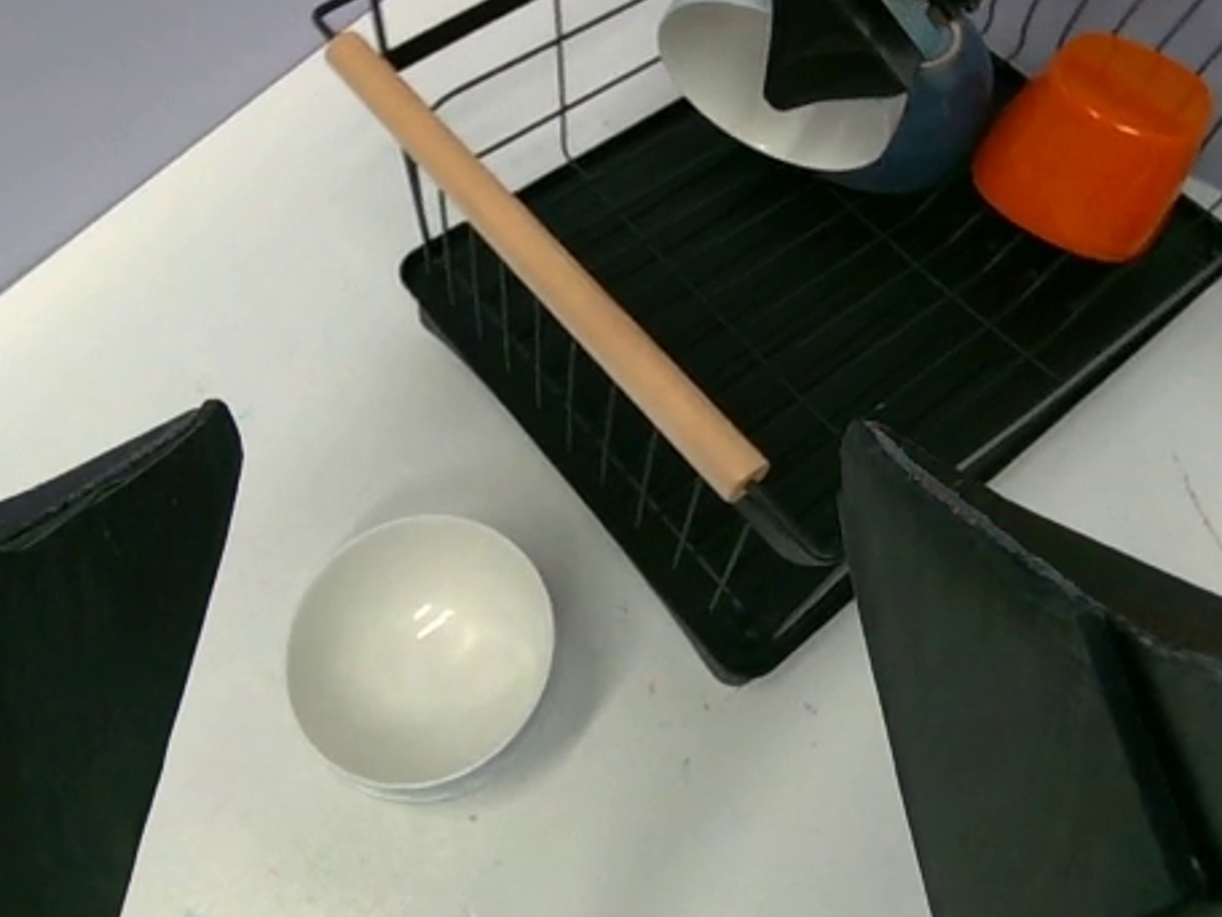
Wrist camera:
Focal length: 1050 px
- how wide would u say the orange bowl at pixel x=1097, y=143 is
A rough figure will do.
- 0.10 m
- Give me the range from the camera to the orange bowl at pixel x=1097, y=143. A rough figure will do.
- 0.54 m
